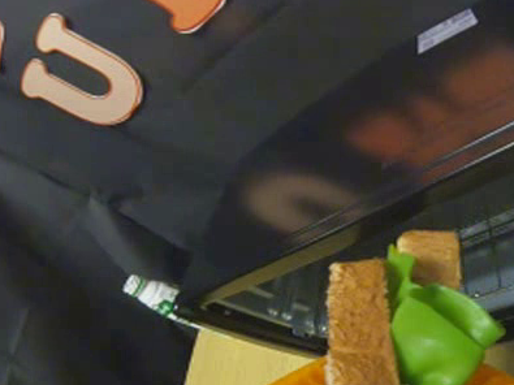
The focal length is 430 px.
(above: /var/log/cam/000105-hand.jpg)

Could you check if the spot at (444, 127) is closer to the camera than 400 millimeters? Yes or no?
yes
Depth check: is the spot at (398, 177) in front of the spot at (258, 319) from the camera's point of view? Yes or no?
yes
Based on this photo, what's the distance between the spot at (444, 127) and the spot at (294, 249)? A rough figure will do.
100 millimeters
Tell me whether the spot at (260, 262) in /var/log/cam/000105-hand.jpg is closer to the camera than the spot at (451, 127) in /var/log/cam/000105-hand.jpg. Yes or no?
no
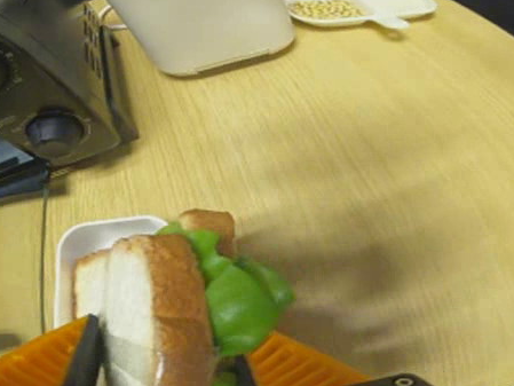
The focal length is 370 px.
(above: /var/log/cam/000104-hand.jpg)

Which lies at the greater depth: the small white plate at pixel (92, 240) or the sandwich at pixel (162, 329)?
the small white plate
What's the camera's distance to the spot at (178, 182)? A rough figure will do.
242 millimeters
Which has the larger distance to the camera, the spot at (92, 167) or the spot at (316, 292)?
the spot at (92, 167)
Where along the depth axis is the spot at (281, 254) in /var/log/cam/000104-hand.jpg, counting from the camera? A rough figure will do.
219 millimeters
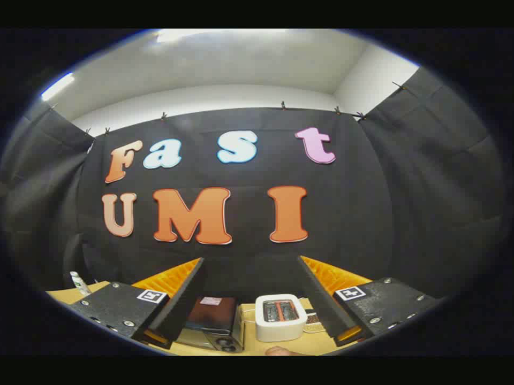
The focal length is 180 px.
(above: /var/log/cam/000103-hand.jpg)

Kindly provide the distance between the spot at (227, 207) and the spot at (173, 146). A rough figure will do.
486 millimeters
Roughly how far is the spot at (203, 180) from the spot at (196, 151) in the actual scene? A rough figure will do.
194 millimeters
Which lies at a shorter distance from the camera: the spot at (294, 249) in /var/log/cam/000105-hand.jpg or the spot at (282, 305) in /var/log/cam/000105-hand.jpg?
the spot at (294, 249) in /var/log/cam/000105-hand.jpg
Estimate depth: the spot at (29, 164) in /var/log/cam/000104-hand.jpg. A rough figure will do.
236 millimeters
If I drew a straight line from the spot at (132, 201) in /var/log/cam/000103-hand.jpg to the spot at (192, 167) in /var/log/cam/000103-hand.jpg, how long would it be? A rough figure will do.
379 millimeters
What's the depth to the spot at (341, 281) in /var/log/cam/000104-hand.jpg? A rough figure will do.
208 millimeters
